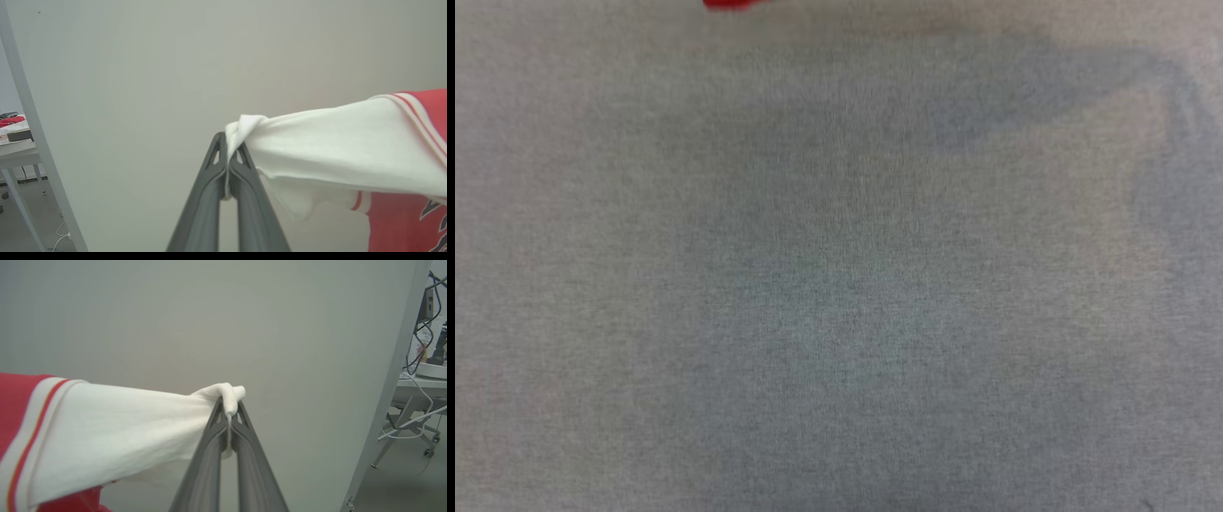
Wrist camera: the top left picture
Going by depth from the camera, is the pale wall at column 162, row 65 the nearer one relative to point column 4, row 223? Yes.
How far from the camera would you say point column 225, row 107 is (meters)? 0.399
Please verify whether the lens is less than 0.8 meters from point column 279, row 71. Yes.
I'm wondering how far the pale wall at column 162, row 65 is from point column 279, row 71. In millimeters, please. 221
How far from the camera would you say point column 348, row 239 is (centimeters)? 48.9
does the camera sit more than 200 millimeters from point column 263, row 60 Yes.
